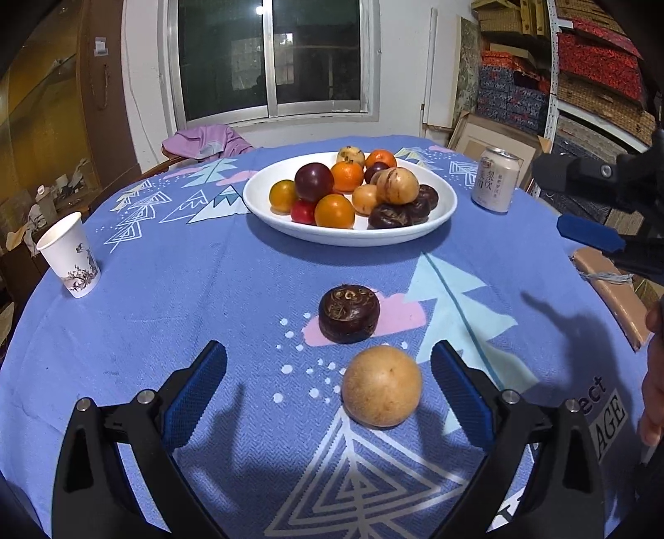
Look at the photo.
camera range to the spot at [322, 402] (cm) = 14
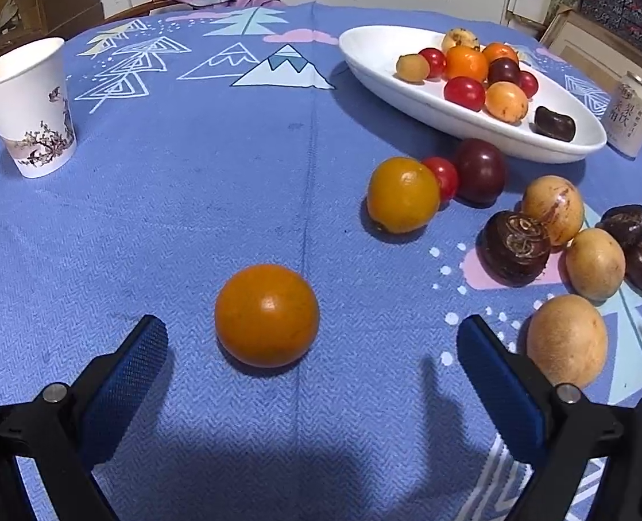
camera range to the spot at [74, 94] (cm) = 26
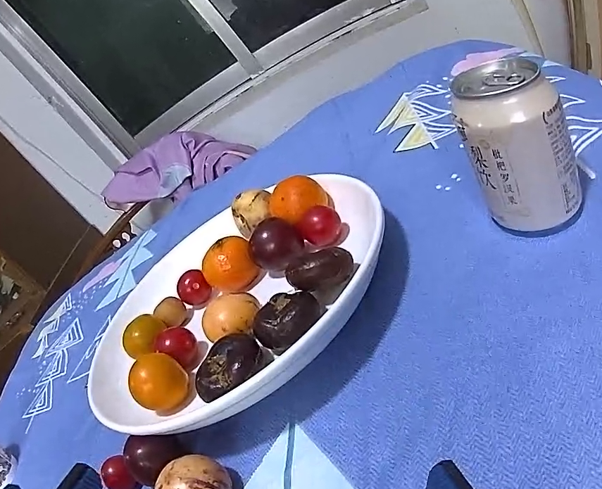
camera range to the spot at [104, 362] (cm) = 32
